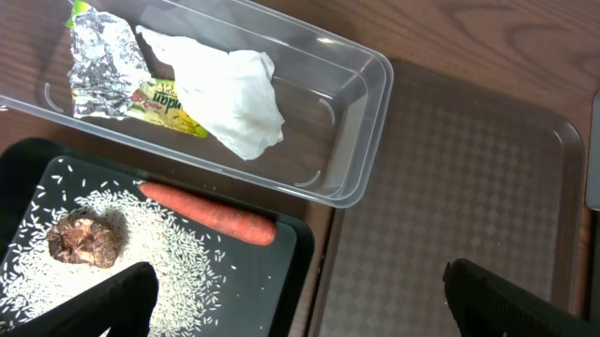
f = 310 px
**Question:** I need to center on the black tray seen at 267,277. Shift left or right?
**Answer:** Left

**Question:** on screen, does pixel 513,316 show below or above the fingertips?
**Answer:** Below

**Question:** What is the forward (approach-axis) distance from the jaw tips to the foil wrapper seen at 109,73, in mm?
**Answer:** 221 mm

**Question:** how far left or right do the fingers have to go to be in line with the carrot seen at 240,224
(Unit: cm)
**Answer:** 5.7 cm left

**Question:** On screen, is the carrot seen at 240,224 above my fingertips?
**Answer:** Yep

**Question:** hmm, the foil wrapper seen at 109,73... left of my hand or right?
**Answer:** Left

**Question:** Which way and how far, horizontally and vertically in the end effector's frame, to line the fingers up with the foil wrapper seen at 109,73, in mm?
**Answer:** 180 mm left; 28 mm up

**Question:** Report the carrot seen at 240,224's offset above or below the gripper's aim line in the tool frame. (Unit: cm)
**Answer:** 9.9 cm down

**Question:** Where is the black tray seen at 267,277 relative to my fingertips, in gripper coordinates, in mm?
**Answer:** 35 mm left; 162 mm down; 157 mm forward

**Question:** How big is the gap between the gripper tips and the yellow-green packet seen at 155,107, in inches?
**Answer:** 10.1 in

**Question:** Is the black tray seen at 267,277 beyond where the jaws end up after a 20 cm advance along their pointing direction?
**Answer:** Nope

